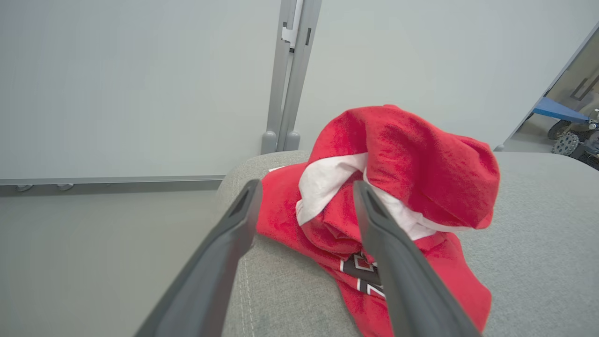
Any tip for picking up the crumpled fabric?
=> Pinch a raised fold, lift slowly.
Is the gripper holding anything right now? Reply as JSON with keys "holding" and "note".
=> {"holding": null, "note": "jaws are open; no clear grasp visible"}
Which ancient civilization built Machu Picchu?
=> The Inca
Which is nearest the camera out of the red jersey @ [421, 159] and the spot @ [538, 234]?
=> The red jersey.
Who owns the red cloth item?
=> The photo can't tell me who owns it.
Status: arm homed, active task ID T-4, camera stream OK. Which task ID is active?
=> T-4
